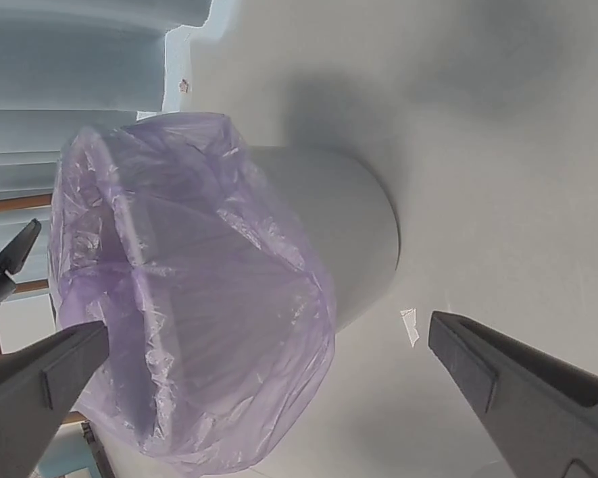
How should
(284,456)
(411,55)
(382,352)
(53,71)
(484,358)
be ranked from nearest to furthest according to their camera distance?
1. (484,358)
2. (411,55)
3. (382,352)
4. (53,71)
5. (284,456)

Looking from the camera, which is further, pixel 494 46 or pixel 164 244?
pixel 494 46

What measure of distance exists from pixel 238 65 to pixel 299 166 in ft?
0.808

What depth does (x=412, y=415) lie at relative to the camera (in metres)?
0.353

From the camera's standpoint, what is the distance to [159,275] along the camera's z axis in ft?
0.474

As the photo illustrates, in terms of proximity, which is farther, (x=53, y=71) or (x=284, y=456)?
(x=284, y=456)

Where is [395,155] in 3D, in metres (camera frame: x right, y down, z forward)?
(0.089, -0.073, 0.309)

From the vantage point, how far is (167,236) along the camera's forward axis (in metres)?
0.150

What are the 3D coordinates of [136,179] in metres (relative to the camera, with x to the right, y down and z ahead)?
(-0.077, -0.026, 0.154)

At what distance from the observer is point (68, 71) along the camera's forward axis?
0.449 m

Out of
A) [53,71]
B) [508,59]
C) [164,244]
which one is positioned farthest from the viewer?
[53,71]

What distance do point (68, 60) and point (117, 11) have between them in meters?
0.146

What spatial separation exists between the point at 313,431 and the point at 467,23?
20.21 inches

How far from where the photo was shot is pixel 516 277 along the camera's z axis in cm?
25.6

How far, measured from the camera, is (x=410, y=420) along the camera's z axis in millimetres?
356

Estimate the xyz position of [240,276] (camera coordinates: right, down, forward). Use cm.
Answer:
(-2.7, 1.8, 16.5)

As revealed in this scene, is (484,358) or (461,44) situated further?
(461,44)

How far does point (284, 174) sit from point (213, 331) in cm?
13.9

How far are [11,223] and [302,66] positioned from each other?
1.128 meters

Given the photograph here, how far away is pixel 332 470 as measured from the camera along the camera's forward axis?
0.467 meters

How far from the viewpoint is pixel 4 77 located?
386 millimetres

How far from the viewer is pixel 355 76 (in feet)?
1.036

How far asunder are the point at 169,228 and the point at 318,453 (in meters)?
0.461
